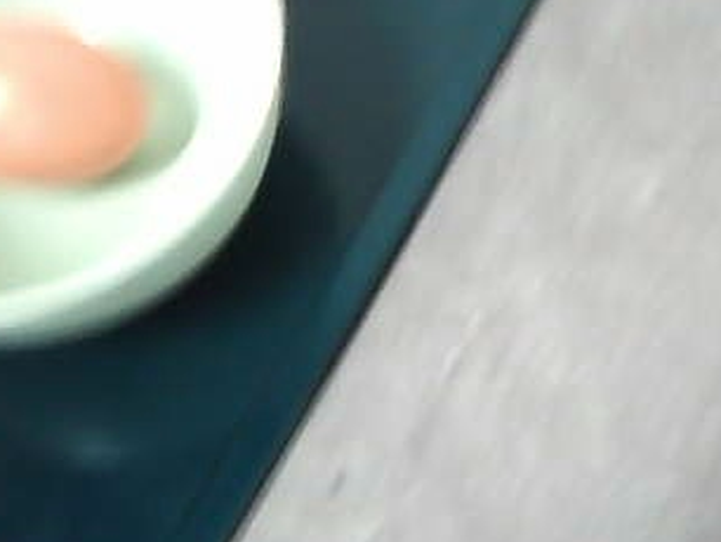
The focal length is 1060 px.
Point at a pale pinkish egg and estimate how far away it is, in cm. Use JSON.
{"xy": [10, 102], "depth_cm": 25.0}
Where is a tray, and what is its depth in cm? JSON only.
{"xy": [22, 514], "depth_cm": 26.8}
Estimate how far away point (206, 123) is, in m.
0.287
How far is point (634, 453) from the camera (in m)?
0.272
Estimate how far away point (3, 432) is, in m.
0.275
